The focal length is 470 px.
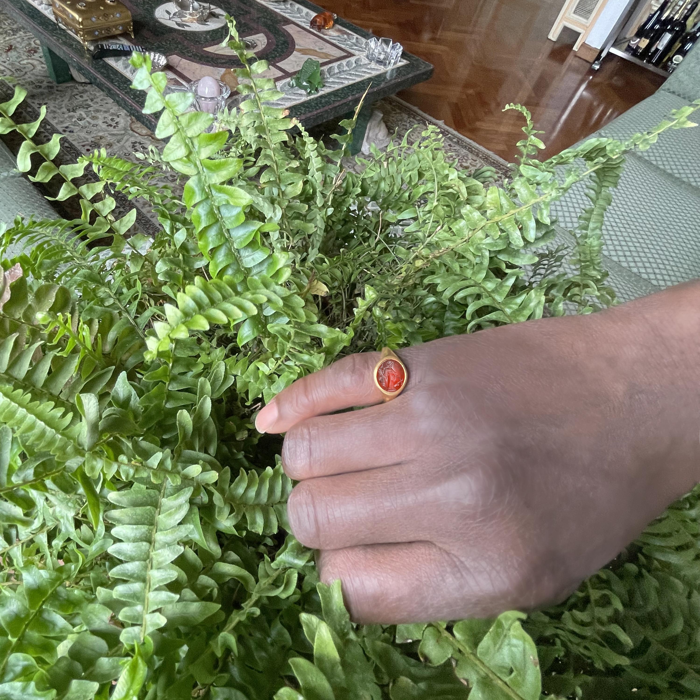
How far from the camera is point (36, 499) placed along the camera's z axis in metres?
0.34

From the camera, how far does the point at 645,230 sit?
1.28 meters

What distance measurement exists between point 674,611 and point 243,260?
44cm

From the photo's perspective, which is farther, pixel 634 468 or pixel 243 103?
pixel 243 103

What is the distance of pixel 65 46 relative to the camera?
177 cm

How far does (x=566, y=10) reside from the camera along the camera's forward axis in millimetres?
3625

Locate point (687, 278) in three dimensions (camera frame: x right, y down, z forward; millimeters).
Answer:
(826, -176, 1147)

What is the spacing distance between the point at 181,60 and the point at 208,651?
7.10ft

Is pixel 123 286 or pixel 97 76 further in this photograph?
pixel 97 76

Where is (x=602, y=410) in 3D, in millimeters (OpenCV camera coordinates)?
(192, 46, 357)

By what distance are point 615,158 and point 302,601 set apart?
19.0 inches

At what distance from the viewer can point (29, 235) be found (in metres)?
0.56

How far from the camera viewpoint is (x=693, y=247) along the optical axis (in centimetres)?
126

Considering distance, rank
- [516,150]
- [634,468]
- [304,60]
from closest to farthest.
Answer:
[634,468] < [304,60] < [516,150]

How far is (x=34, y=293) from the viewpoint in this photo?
390mm

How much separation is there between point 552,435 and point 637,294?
948 millimetres

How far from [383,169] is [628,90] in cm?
376

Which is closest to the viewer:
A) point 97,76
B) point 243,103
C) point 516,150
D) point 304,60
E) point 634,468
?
point 634,468

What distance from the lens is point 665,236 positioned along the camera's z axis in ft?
4.19

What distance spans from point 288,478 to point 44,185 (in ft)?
6.74

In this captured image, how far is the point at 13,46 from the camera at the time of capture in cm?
250

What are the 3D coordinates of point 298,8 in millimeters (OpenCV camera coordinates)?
(-255, -1682, 2307)
